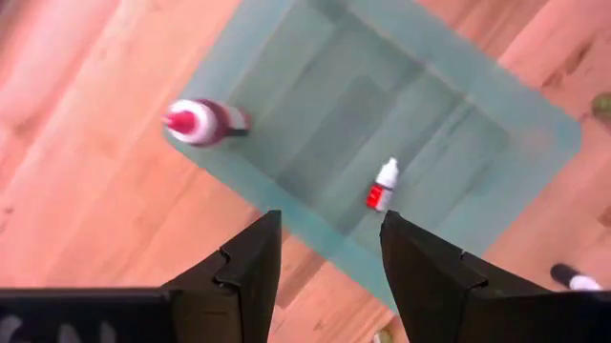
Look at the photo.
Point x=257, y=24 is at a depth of 281 millimeters.
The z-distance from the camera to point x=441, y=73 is 272 millimeters.
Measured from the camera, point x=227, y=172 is 302 millimeters away.
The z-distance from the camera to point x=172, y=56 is 292 millimeters.
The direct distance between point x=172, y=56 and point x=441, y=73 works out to 249 millimeters.
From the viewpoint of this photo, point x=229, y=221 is 308 millimeters away.
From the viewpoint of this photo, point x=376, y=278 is 302 millimeters away.
